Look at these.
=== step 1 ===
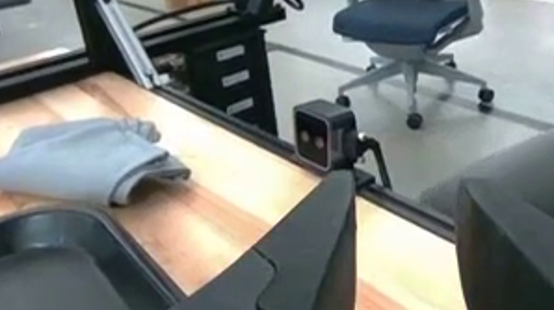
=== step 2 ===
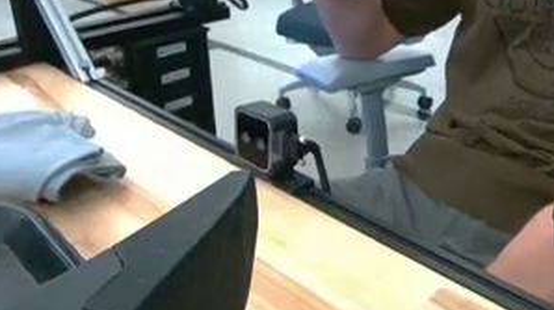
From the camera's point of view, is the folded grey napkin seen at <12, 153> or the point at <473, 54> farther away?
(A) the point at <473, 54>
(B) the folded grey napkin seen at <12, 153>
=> A
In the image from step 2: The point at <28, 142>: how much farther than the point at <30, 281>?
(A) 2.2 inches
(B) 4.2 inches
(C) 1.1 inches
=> B
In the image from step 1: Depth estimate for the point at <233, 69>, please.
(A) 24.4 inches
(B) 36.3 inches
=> B
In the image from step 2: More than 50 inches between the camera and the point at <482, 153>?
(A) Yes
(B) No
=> B
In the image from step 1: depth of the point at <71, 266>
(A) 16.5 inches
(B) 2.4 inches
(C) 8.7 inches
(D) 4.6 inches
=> A
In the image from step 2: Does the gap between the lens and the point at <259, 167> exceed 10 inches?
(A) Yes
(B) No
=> A
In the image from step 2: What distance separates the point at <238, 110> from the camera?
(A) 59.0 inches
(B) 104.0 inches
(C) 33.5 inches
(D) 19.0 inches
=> D
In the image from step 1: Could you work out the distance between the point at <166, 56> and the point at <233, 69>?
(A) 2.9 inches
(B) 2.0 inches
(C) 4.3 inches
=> C
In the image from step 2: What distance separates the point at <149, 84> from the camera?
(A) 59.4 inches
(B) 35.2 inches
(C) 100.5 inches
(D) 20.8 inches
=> B
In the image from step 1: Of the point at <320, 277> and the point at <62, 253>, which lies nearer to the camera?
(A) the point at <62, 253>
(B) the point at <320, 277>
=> B
